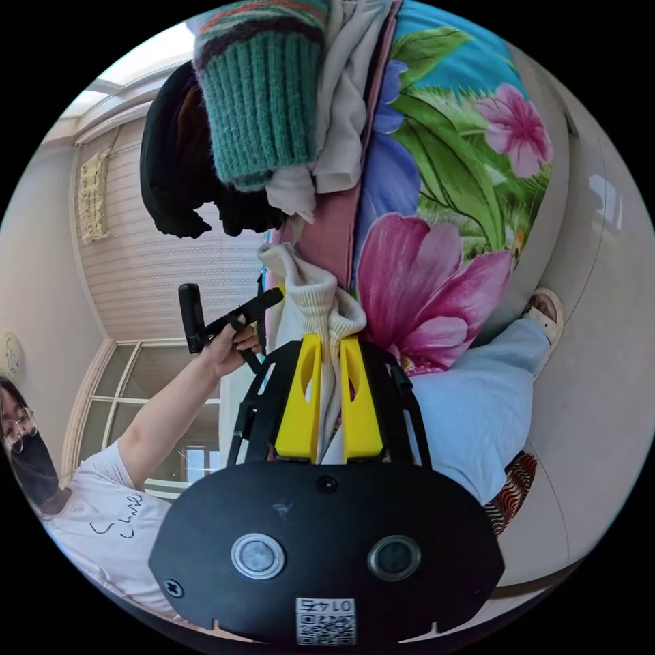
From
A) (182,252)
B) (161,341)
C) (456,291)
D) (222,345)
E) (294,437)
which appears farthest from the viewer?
(161,341)

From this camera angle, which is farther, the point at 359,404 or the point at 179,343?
the point at 179,343

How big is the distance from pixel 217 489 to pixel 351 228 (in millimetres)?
165

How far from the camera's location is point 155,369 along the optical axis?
78.74 inches

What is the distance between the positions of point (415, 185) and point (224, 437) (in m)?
1.940

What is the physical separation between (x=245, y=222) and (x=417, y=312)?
0.382m

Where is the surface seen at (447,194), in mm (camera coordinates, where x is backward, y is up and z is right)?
(-88, 88, 77)

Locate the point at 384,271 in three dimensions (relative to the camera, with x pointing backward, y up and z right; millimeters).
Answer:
(-137, 48, 44)

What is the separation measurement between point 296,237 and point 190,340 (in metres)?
0.233

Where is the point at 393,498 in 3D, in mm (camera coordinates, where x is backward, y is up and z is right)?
(-39, -45, 18)

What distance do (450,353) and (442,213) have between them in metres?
0.110

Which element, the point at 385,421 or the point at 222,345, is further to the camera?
the point at 222,345

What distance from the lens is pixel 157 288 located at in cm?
176.1

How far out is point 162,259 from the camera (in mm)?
1586

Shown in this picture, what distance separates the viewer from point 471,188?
0.258ft

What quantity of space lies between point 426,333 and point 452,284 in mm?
46

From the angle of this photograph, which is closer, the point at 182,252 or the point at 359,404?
the point at 359,404

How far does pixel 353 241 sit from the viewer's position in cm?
14.1

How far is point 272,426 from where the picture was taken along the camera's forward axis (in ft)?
0.216

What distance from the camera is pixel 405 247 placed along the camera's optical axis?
121 millimetres

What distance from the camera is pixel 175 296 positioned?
1910 mm

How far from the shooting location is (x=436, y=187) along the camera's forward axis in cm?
8.8

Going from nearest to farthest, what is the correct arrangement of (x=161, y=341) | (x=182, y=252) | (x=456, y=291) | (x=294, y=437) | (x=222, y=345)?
(x=294, y=437) < (x=456, y=291) < (x=222, y=345) < (x=182, y=252) < (x=161, y=341)
